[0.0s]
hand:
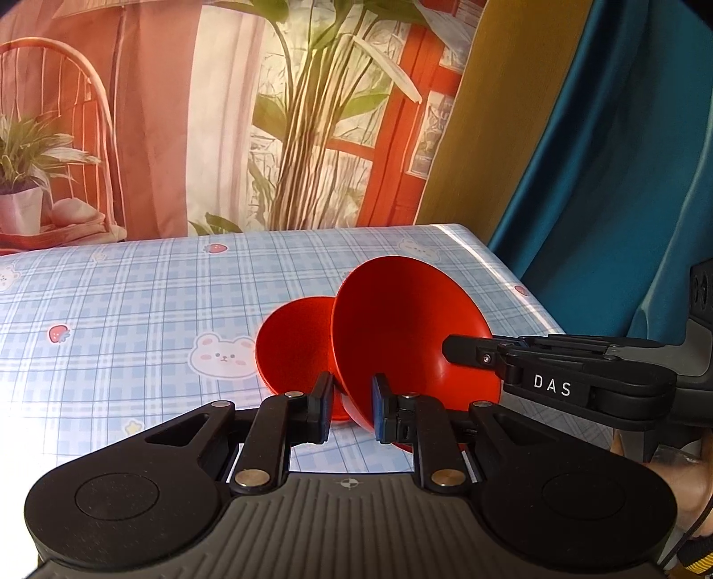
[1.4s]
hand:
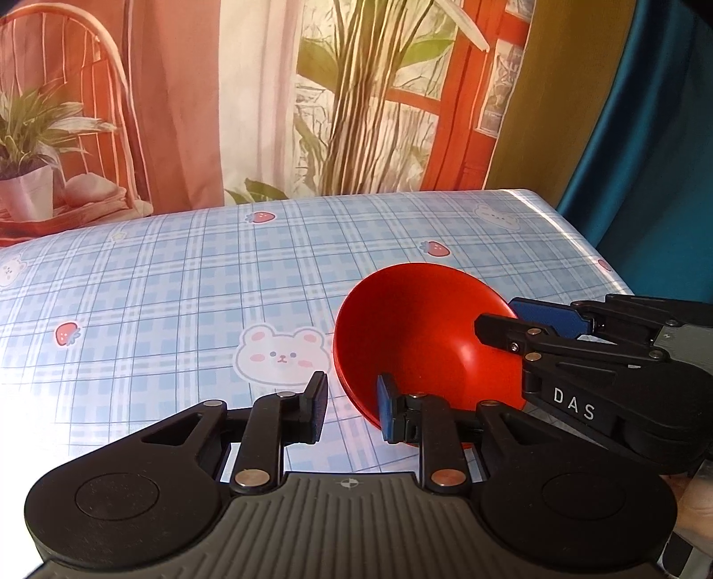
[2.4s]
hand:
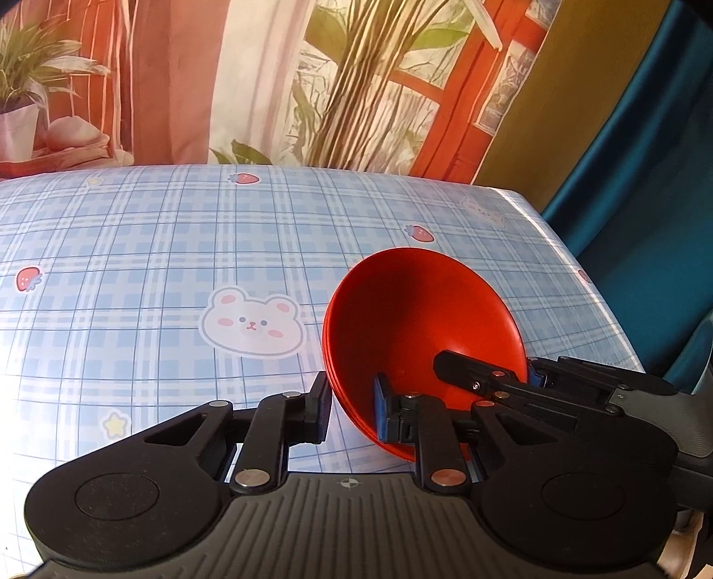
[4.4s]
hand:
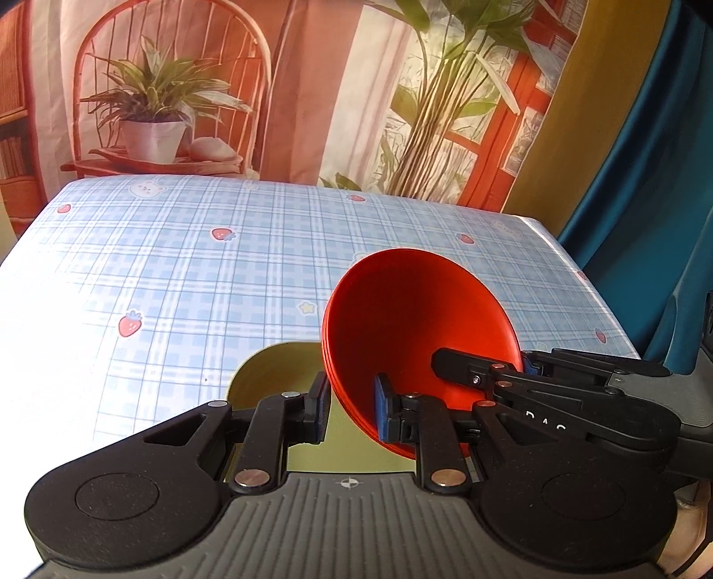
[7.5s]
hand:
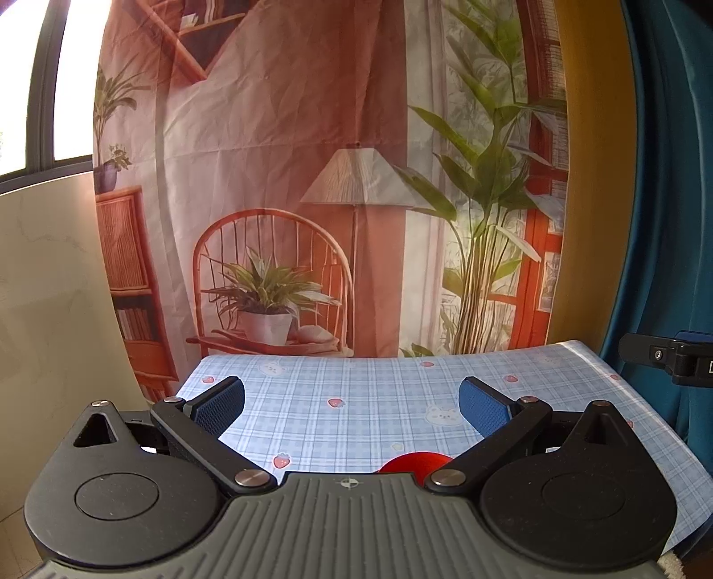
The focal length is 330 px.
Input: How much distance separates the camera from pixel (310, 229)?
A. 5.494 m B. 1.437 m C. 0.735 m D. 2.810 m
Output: C
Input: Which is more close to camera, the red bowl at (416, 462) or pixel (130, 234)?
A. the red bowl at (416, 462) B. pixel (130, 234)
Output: A
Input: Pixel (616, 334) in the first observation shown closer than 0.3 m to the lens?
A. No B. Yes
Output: A
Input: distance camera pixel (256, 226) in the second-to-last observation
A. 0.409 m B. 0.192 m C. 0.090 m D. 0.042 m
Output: A
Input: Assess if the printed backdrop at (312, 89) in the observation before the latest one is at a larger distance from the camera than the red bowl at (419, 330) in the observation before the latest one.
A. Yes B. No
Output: A
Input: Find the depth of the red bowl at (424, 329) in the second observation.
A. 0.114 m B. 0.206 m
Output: B
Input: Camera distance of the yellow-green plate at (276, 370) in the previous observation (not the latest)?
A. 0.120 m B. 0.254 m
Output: B
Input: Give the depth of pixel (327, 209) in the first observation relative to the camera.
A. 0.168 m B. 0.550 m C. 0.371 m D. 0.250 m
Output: B
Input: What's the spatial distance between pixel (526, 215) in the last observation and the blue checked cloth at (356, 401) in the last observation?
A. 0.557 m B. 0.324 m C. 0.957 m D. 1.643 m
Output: A
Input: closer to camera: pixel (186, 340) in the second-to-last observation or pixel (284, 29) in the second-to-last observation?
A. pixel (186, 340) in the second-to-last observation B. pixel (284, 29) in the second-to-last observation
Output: A
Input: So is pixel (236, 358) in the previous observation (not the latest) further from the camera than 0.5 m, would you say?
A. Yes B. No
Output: B
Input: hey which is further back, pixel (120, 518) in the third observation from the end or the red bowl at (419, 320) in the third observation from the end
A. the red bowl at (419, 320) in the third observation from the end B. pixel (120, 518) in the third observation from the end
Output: A
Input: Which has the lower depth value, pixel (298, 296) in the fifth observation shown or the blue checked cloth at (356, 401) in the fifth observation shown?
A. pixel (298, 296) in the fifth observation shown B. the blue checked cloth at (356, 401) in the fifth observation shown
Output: B
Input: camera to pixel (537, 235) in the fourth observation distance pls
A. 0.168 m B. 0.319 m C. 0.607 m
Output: C
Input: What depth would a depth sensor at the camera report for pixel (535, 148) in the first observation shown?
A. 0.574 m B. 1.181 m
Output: A
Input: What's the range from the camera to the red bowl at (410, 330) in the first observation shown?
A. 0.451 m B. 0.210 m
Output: B
